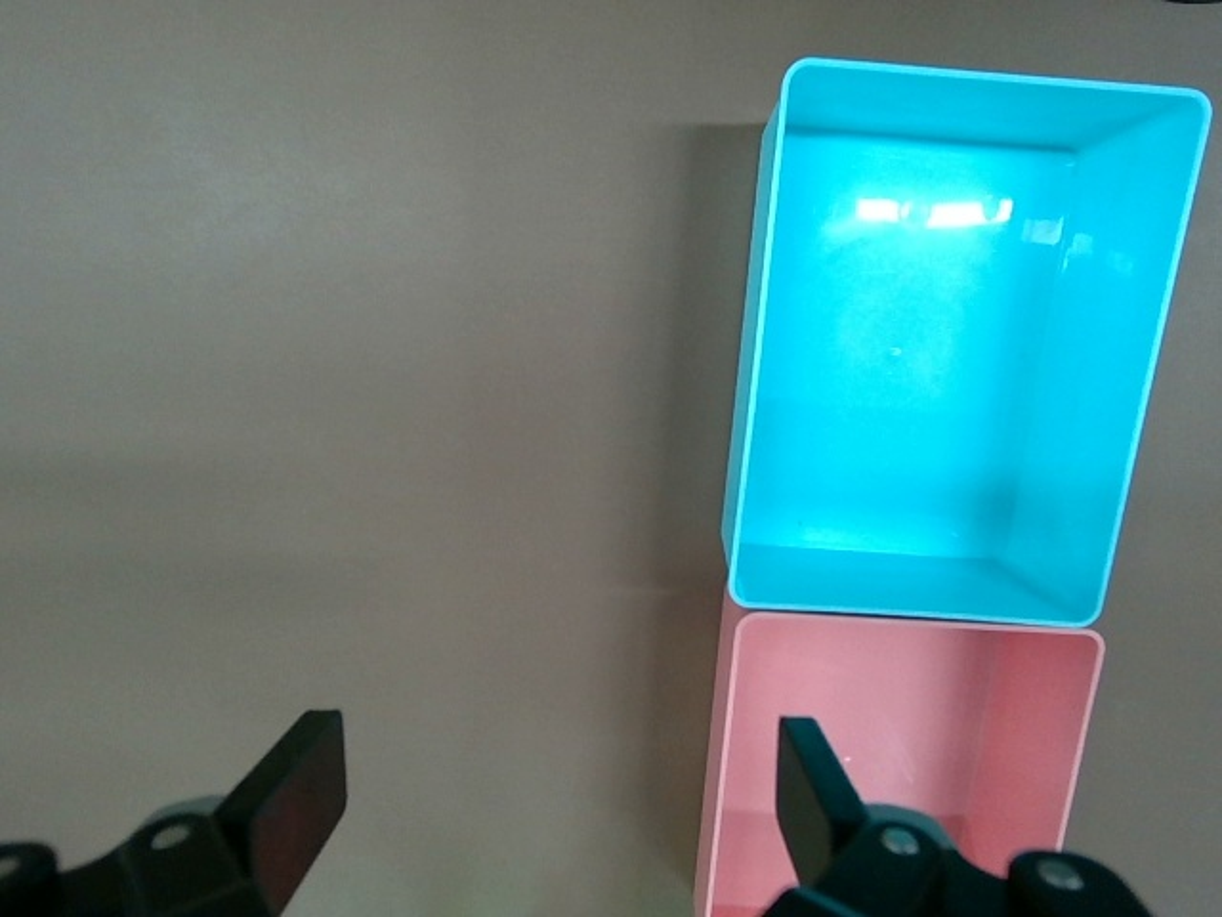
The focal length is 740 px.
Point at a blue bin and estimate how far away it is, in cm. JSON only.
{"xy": [969, 237], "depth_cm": 51.4}
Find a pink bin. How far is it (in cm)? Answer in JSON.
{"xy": [951, 721], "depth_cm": 58.6}
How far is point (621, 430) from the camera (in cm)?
54.2
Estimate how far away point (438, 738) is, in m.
0.59
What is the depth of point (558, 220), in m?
0.51
